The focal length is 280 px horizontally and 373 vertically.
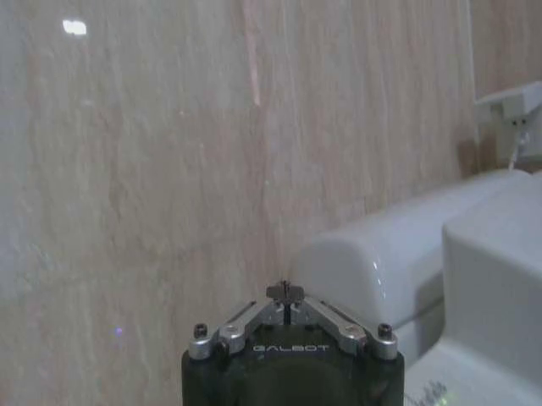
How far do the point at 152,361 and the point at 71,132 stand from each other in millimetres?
235

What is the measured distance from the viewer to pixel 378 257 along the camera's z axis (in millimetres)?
294

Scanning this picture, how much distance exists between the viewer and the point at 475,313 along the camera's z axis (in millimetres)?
229

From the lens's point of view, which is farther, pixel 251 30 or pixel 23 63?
pixel 251 30

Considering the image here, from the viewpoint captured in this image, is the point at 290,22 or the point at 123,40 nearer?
the point at 123,40

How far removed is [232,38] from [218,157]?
0.382ft

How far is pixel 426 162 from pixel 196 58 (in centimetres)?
47.0

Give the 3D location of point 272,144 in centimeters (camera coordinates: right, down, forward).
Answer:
(0.2, -6.2, 35.5)

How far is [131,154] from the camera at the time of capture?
0.863 ft

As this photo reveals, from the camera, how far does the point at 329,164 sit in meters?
0.411

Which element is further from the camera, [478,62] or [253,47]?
[478,62]

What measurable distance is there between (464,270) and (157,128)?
0.303 metres

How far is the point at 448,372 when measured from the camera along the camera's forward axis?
231 millimetres

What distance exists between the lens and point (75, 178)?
0.241m

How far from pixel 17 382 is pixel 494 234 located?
46.5cm

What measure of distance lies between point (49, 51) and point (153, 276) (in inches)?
7.52

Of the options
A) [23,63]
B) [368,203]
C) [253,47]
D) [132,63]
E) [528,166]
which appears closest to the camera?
[23,63]

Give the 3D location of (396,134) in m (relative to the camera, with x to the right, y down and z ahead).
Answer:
(0.236, -0.104, 0.508)

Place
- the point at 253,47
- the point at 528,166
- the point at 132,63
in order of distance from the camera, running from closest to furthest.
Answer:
the point at 132,63, the point at 253,47, the point at 528,166

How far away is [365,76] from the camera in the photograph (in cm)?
47.9

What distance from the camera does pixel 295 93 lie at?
1.267ft

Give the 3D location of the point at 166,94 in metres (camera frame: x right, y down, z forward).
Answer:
(-0.109, -0.089, 0.286)

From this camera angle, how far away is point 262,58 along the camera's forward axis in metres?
0.359
